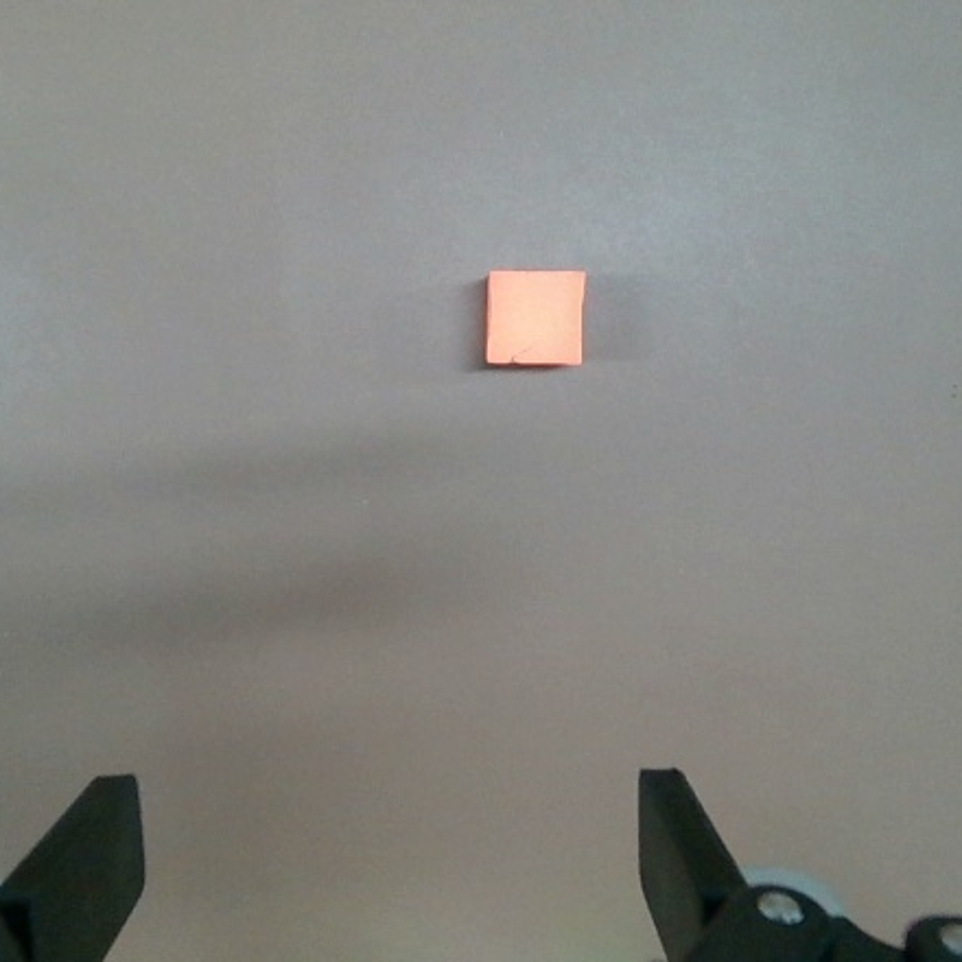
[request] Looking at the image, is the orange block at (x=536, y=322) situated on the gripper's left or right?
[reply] Relative to the end effector, the orange block at (x=536, y=322) falls on the right.
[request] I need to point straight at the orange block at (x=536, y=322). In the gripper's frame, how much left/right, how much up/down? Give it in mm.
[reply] Aligning the claw with the orange block at (x=536, y=322) in the gripper's own frame takes 75 mm to the right and 115 mm up.
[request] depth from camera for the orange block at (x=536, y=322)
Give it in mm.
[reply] The orange block at (x=536, y=322) is at a depth of 573 mm.
